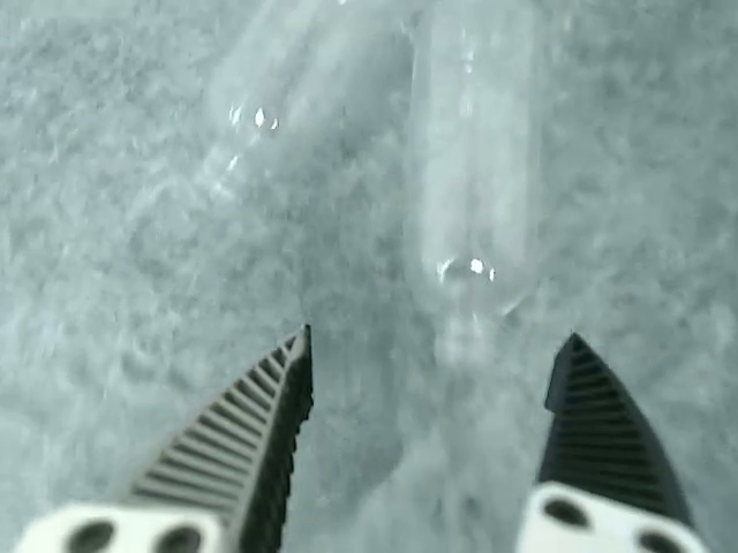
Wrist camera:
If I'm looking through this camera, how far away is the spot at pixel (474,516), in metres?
It's roughly 0.153 m from the lens.
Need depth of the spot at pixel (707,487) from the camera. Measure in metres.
Somewhere near 0.153 m.
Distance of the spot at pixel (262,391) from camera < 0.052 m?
no
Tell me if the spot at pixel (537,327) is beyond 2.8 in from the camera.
yes
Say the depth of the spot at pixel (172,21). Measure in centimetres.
16.1 cm or so.
